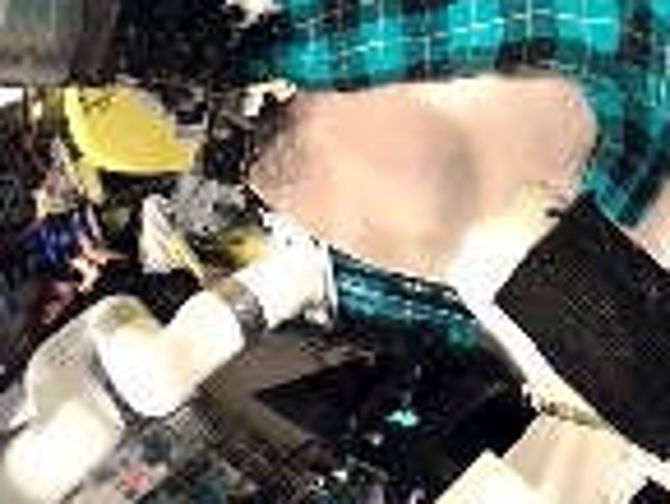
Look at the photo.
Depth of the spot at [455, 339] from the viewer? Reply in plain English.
The spot at [455, 339] lies at roughly 44.1 centimetres from the camera.
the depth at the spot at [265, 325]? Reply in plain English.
Looking through the camera, the spot at [265, 325] is about 48.2 centimetres away.
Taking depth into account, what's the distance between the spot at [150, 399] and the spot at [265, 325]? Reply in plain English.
Taking depth into account, the spot at [150, 399] and the spot at [265, 325] are 17.9 centimetres apart.
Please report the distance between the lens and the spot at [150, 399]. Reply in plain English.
The z-distance from the camera to the spot at [150, 399] is 36.3 centimetres.
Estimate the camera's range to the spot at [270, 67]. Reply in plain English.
Along the camera's viewing axis, the spot at [270, 67] is 37.0 centimetres out.
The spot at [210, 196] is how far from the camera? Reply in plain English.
From the viewpoint of this photo, the spot at [210, 196] is 151.9 centimetres away.
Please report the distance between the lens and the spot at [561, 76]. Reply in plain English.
Looking through the camera, the spot at [561, 76] is about 19.8 centimetres away.
